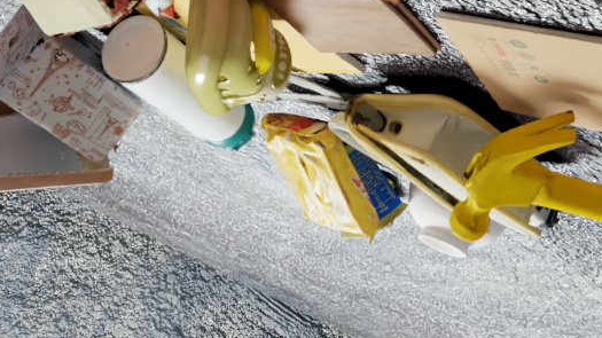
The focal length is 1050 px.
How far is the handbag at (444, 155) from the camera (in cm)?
89.0
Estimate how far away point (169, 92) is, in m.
1.006
